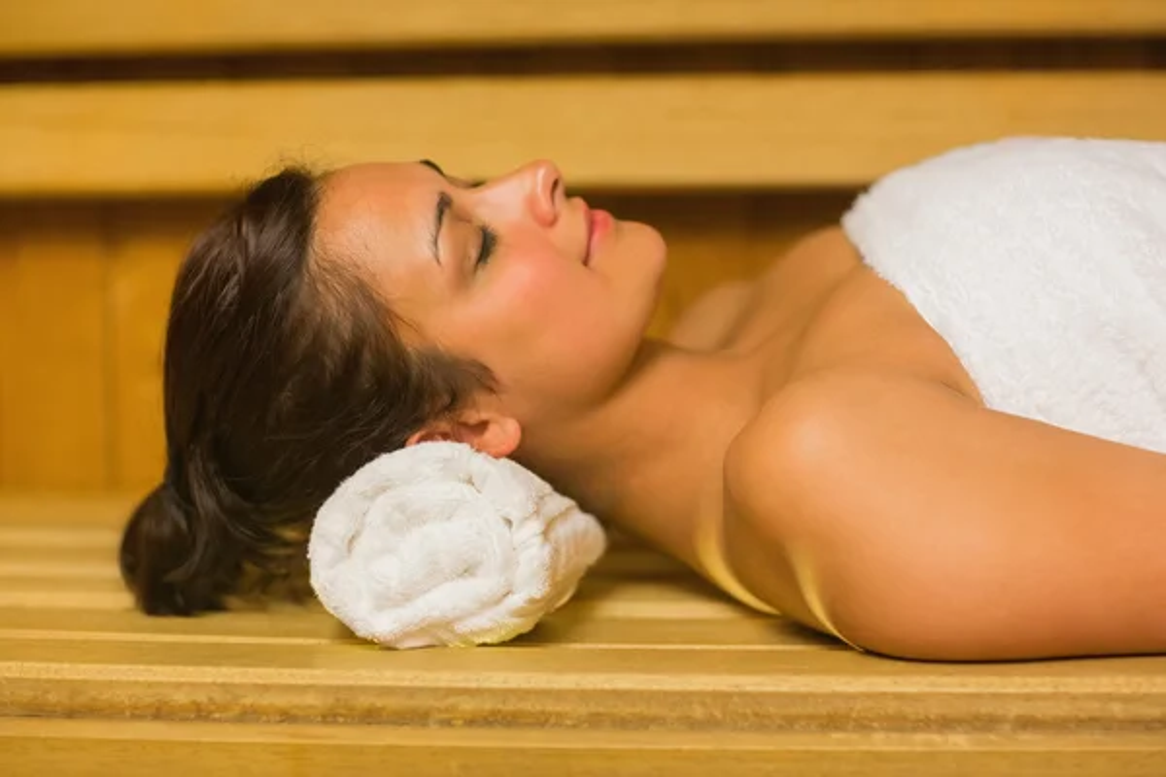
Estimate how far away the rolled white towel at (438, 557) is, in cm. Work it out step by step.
Edge pixels: (308, 544), (605, 544)
True span ≈ 14.1 cm
Span in the image = 605 − 308 = 297 px
Focal length ≈ 3930 px
Distance = focal length × true span ÷ span in the image = 3930 × 14.1 ÷ 297 = 186.6 cm
